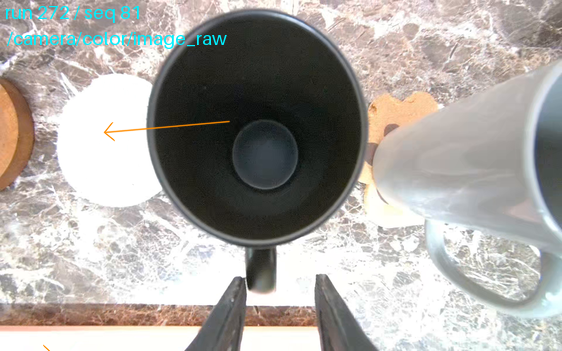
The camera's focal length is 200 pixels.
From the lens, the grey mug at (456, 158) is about 102 mm away.
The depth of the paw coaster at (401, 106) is 190 mm.
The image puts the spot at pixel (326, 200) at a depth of 90 mm.
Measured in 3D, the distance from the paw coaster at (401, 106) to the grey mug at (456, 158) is 106 mm.
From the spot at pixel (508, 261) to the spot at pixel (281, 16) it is 298 mm.
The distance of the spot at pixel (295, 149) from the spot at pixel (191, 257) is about 133 mm.
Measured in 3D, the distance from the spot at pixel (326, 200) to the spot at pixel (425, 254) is 172 mm.
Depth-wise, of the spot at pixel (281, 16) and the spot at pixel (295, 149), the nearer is the spot at pixel (281, 16).
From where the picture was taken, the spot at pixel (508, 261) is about 200 mm away.
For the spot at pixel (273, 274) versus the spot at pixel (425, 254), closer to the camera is the spot at pixel (273, 274).
